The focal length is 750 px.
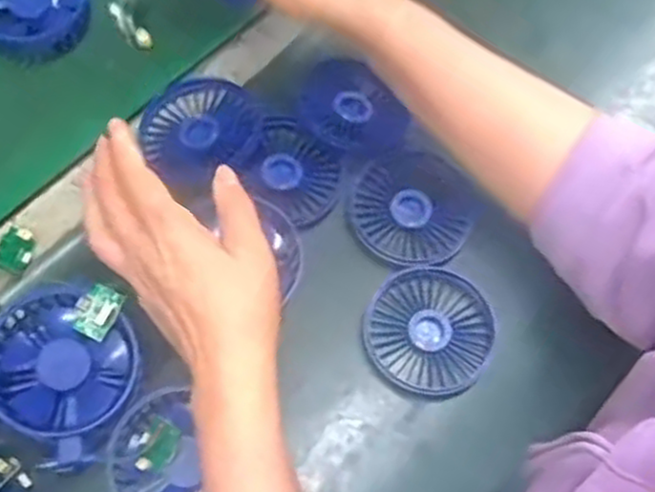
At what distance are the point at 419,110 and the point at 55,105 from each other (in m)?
0.325

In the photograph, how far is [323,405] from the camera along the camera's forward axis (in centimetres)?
49.2

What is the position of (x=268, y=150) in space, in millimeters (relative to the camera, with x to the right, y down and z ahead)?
(-42, -67, 542)

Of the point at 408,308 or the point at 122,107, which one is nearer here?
the point at 408,308

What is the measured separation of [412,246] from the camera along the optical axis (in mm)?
524

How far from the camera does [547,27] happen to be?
0.613 metres

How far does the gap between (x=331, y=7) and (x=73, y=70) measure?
26.5 cm

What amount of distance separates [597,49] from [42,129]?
18.08 inches

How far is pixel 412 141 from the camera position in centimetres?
56.8

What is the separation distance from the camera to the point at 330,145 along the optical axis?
548 mm

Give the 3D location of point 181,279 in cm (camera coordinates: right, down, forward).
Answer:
(-7.6, 1.8, 38.7)

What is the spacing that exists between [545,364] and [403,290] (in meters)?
0.130

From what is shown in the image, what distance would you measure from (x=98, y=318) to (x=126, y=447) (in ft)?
0.276

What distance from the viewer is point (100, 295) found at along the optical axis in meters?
0.440

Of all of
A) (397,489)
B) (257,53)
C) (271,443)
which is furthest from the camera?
(257,53)

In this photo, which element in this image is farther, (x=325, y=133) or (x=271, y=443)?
(x=325, y=133)

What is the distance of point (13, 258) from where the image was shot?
1.592ft

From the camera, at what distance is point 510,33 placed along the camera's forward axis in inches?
23.87

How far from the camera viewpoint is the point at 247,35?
0.581 m

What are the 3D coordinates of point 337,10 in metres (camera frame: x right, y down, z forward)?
(0.006, -0.147, 0.489)

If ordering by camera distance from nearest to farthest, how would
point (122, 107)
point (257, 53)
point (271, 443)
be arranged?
point (271, 443)
point (257, 53)
point (122, 107)

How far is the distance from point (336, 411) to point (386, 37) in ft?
0.789

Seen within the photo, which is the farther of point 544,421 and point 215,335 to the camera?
point 544,421
